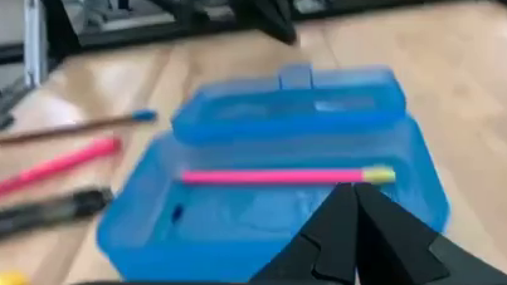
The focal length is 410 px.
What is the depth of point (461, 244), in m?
0.261
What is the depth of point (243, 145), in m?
0.364
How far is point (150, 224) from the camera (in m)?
0.301
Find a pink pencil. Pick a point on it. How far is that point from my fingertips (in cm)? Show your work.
Where the fingertips would meet: at (351, 199), depth ≈ 10.9 cm
Pink pencil: at (256, 178), depth ≈ 33.4 cm
Forward = object depth − fingertip depth = 33.4 − 10.9 = 22.5 cm
Right of the fingertips ≈ -5.6 cm
Down from the fingertips ≈ 2.1 cm
Straight-line distance = √(forward² + right² + down²) = √(22.5² + (-5.6)² + 2.1²) = 23.3 cm
